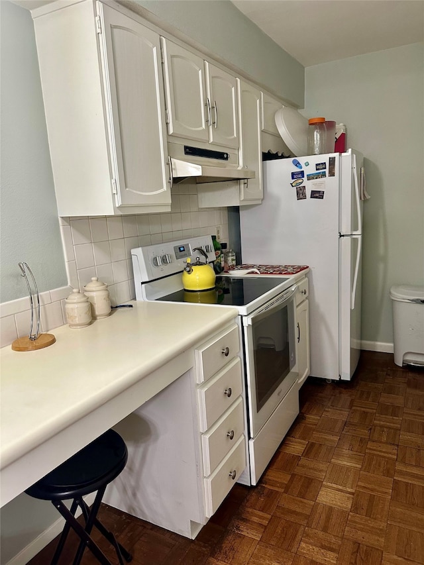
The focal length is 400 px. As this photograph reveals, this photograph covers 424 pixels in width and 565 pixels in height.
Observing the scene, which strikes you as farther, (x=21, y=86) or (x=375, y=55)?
(x=375, y=55)

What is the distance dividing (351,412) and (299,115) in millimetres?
2112

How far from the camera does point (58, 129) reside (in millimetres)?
1563

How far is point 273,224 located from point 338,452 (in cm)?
148

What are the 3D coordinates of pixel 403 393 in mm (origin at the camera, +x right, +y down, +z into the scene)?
(1283, 743, 2715)

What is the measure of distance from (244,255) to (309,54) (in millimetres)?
1613

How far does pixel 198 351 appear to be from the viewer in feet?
4.85

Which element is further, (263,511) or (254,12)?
(254,12)

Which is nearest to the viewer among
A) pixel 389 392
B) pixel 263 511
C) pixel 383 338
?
pixel 263 511

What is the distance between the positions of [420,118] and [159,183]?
2.35 m

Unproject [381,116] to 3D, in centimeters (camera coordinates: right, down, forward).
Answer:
(132, -130, 316)

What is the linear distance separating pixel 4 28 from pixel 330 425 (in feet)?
7.99

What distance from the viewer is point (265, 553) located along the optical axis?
1546 mm

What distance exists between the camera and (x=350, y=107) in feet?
10.7

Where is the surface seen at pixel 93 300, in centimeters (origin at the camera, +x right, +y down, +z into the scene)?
(-50, 8, 170)

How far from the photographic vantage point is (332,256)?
8.73ft

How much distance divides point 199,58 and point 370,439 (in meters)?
2.18

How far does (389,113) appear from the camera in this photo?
10.3 ft

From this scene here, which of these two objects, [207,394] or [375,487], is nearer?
[207,394]

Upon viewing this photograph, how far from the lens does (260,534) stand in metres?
1.63

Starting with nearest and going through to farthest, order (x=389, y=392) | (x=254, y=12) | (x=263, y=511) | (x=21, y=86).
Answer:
(x=21, y=86) < (x=263, y=511) < (x=254, y=12) < (x=389, y=392)

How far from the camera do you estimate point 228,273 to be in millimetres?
2611

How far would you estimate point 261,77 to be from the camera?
101 inches
